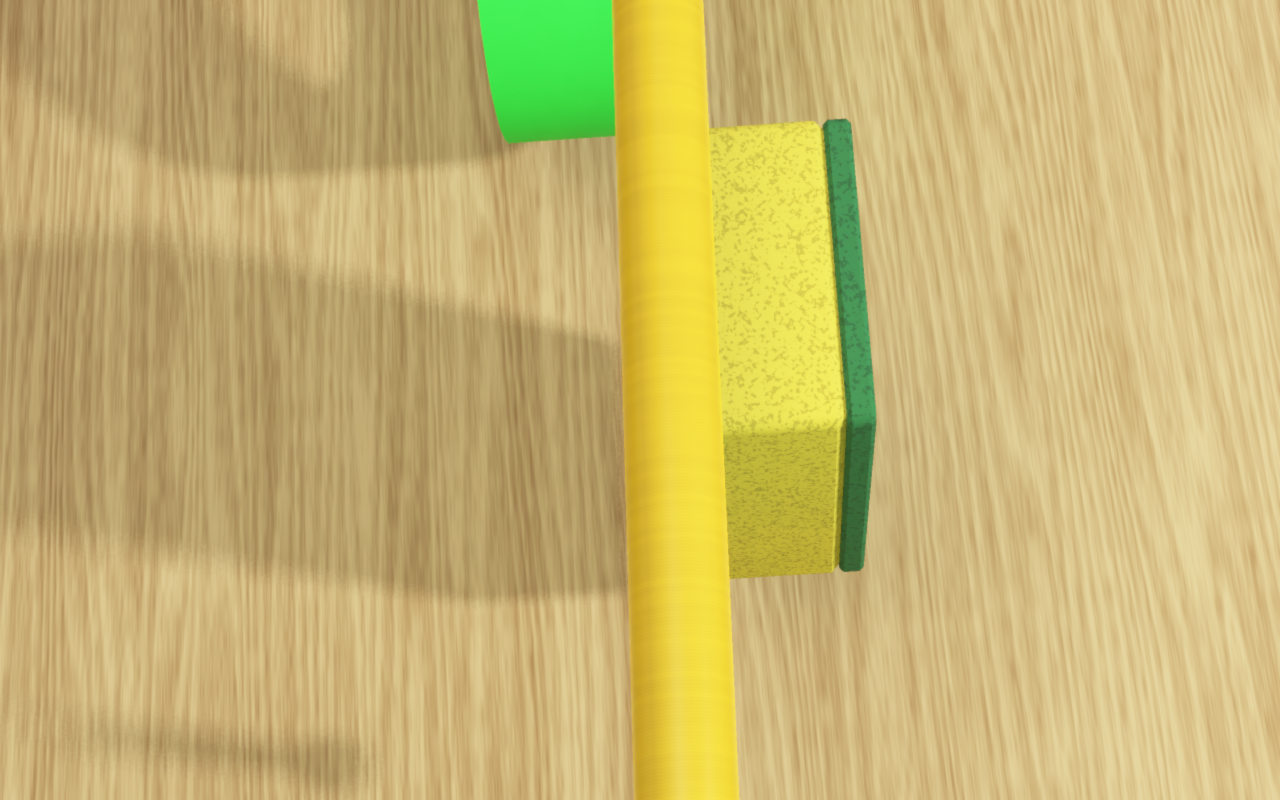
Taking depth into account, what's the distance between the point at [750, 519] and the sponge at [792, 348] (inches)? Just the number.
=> 2.5
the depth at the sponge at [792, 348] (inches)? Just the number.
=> 18.1
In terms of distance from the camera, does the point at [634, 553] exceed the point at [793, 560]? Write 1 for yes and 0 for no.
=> 0
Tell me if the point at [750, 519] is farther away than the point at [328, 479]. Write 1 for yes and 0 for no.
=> 0
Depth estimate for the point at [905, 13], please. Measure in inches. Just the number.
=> 26.6
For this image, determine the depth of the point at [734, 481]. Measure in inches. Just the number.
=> 19.0
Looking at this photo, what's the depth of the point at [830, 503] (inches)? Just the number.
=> 19.7
